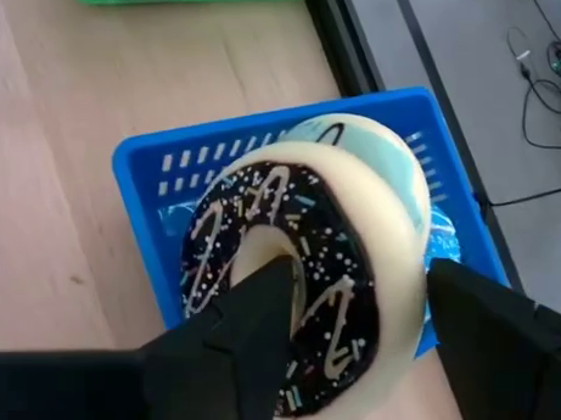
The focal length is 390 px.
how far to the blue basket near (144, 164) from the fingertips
around 0.09 metres
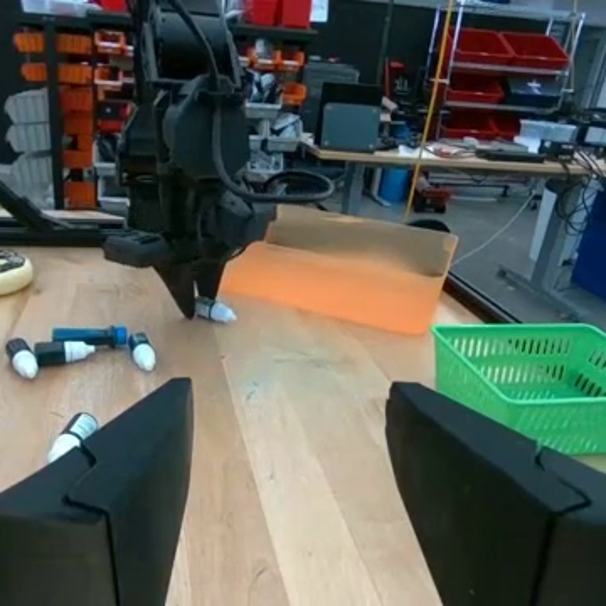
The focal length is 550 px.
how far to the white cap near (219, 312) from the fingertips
around 0.45 metres
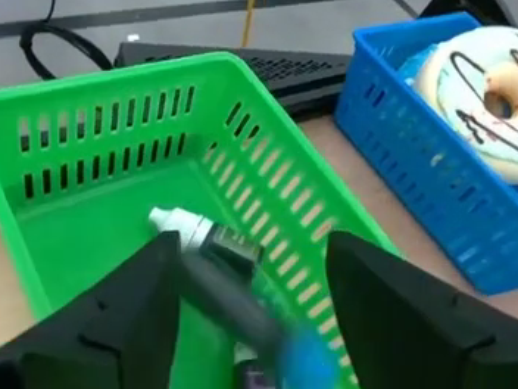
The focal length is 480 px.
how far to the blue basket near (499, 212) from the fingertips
around 0.15 metres
